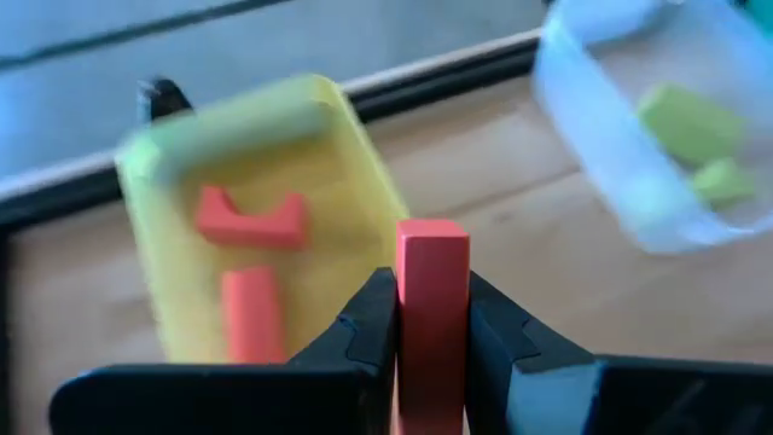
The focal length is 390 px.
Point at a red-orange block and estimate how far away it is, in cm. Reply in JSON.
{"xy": [431, 301], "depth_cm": 8.0}
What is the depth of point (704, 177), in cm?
26.9
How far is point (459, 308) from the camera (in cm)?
8.2
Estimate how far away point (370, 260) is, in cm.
25.9
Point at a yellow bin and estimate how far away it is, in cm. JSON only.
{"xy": [157, 157], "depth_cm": 23.5}
